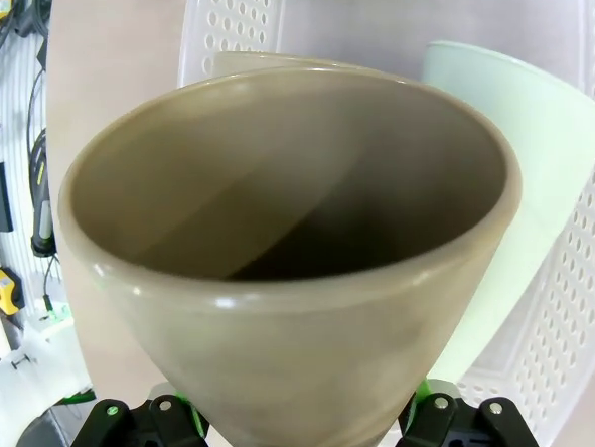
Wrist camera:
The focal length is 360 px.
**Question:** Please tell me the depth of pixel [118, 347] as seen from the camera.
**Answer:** 0.336 m

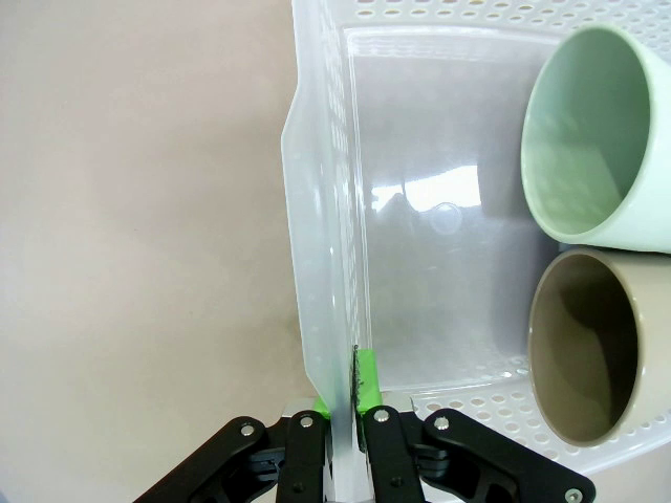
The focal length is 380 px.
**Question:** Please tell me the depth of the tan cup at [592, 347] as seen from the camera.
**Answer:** 0.160 m

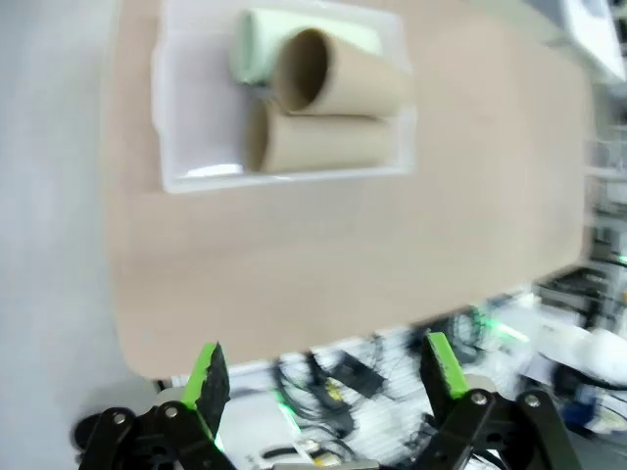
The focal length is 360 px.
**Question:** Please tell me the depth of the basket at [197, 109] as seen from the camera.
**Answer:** 0.384 m

